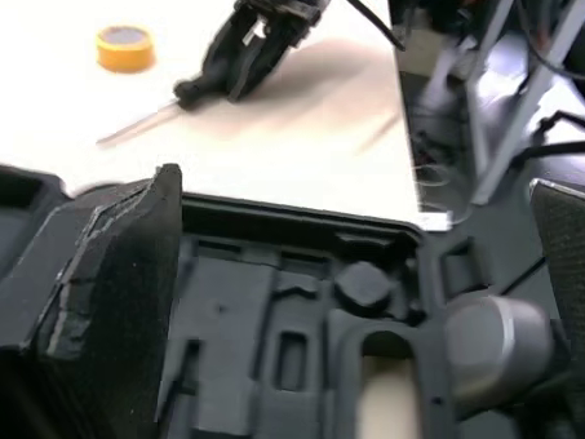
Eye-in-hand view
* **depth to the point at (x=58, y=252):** 2.5 in.
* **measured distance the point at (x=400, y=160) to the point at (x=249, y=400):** 9.6 in.
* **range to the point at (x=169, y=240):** 3.6 in.
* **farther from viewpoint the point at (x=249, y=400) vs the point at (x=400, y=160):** The point at (x=400, y=160).
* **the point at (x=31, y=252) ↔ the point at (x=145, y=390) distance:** 1.0 in.
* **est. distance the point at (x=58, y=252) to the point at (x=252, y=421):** 6.8 in.
